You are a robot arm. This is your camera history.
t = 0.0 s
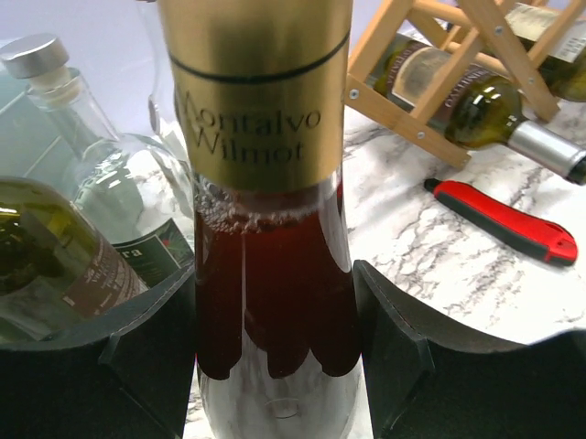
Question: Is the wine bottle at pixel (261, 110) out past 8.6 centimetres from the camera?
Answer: No

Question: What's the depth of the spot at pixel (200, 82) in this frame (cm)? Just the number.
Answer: 6.2

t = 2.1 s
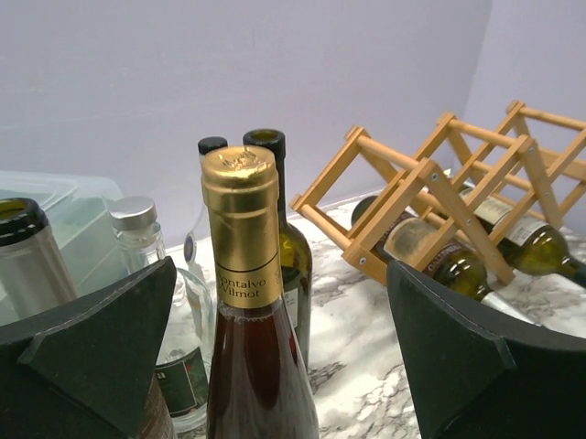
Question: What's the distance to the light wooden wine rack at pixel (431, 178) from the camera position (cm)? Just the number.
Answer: 33.7

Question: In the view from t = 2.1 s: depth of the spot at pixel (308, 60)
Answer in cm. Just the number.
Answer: 59.7

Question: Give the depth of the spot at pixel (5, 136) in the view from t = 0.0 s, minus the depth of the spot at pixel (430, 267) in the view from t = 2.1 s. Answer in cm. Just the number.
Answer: -16.2

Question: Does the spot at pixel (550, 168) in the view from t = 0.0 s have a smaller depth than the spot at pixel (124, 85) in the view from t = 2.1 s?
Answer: Yes

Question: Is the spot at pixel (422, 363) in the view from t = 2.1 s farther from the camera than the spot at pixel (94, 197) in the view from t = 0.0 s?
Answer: No

